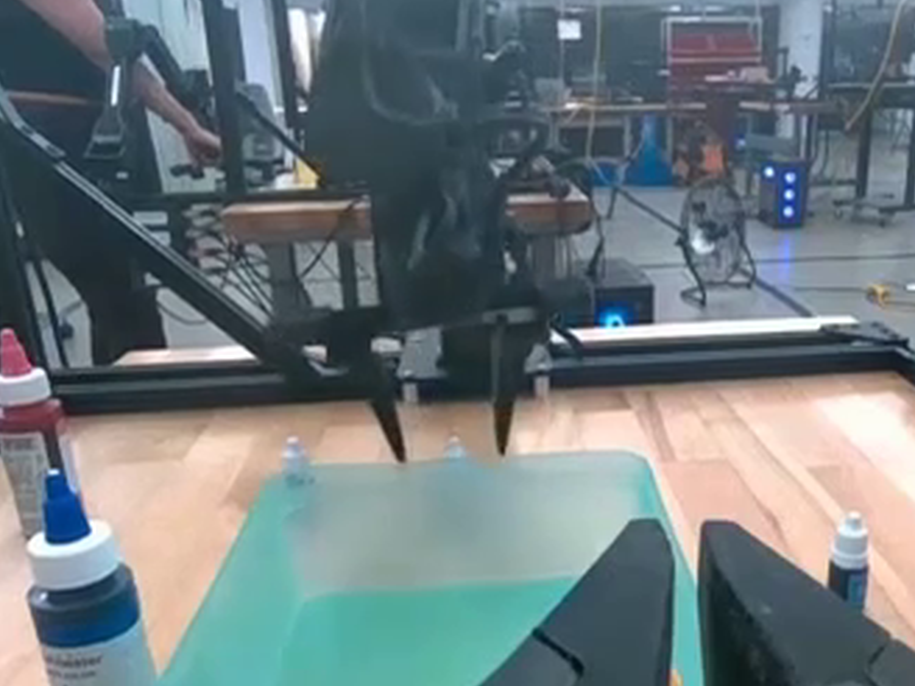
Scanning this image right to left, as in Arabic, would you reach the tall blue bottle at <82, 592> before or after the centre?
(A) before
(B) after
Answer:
(B)
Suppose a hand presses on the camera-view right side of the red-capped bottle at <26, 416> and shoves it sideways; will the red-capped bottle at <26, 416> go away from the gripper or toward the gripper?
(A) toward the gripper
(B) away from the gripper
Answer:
(B)
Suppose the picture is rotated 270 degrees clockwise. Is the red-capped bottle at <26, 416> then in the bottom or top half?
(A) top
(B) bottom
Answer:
(B)
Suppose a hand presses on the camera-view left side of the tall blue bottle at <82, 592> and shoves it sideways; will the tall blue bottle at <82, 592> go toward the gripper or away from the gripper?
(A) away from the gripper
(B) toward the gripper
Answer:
(B)
